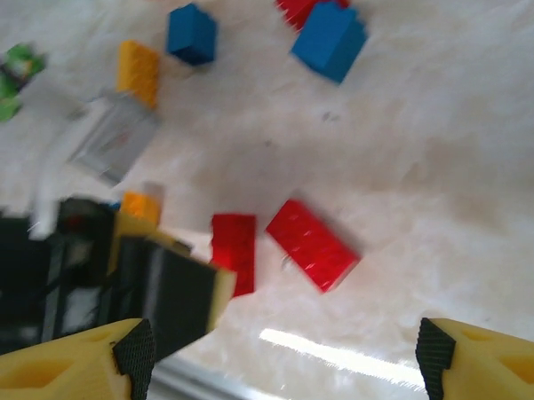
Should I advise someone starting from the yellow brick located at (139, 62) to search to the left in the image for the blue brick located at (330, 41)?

no

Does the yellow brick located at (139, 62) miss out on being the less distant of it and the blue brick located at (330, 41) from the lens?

yes

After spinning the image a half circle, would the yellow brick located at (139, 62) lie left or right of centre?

right

